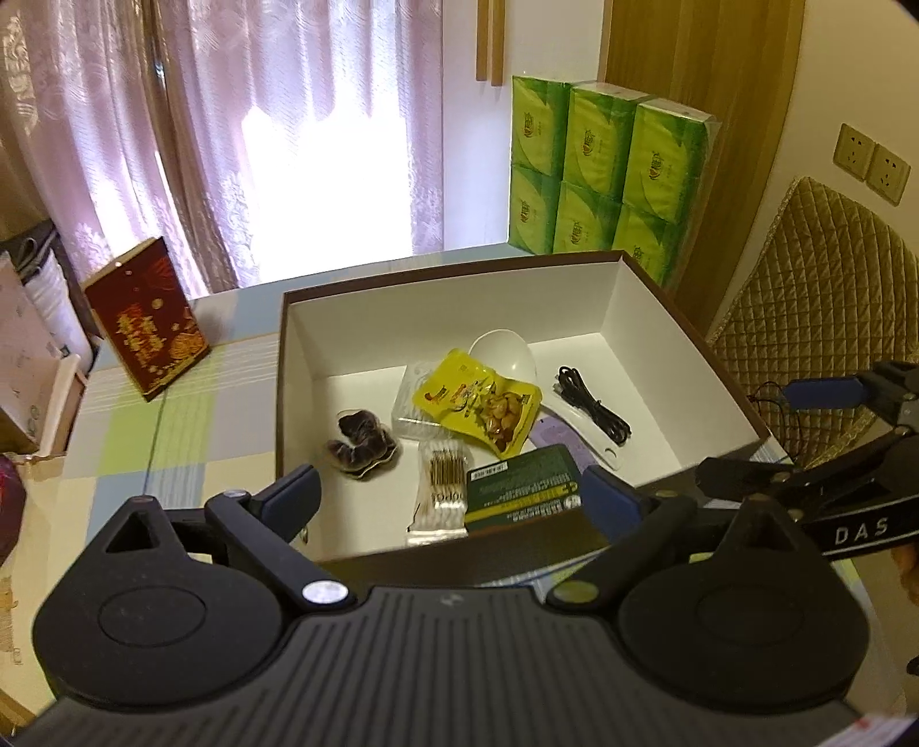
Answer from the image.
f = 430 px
A ruler laid along the yellow snack pack at pixel column 464, row 395 would read about 104 mm.
